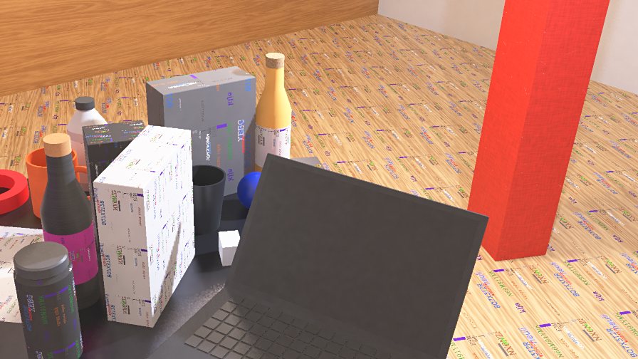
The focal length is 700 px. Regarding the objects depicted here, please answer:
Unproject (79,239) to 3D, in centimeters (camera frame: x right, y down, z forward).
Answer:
(-29.5, 7.4, 86.7)

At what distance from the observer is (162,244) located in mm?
884

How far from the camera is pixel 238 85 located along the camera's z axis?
1.111 meters

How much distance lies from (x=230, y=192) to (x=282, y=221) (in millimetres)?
275

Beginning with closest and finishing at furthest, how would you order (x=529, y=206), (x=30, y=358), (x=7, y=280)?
(x=30, y=358), (x=7, y=280), (x=529, y=206)

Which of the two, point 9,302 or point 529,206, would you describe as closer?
point 9,302

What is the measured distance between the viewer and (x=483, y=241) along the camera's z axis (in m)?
2.336

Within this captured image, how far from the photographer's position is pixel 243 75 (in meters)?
1.131

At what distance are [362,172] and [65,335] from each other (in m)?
2.048

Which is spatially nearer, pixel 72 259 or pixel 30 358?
pixel 30 358

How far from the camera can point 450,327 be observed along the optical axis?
0.841 meters

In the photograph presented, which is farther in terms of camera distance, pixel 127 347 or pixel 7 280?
pixel 7 280

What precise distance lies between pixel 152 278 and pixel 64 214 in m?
0.130

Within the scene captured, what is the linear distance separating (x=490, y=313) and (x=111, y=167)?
148.0cm

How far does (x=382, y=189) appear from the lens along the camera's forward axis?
2.949ft

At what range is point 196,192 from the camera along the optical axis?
1.039 meters

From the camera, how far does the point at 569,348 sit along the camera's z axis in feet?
6.327

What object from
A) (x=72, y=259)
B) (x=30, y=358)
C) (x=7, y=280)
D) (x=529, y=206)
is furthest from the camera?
(x=529, y=206)

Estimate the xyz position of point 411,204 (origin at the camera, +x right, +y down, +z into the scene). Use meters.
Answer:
(0.116, 0.032, 0.882)

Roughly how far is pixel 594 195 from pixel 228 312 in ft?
7.111

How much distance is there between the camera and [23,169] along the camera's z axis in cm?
263.9

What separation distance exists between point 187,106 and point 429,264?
451 millimetres

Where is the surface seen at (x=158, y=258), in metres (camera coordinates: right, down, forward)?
(-0.200, 0.099, 0.875)
